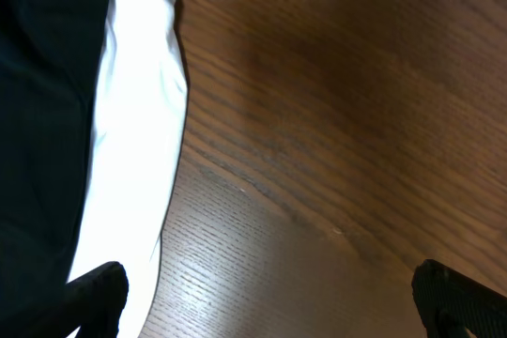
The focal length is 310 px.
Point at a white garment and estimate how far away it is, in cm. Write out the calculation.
Pixel: (141, 89)
Endpoints: (91, 161), (174, 173)
Span in pixels = √((174 - 91)² + (173 - 161)²) = 84 px
True span ≈ 5.8 cm
Depth = focal length · true span / span in pixels = 310 · 5.8 / 84 = 21.4 cm
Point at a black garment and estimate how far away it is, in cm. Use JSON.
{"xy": [35, 37], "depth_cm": 19.4}
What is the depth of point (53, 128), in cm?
20.5
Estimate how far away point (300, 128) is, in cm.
22.6
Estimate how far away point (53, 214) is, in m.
0.212
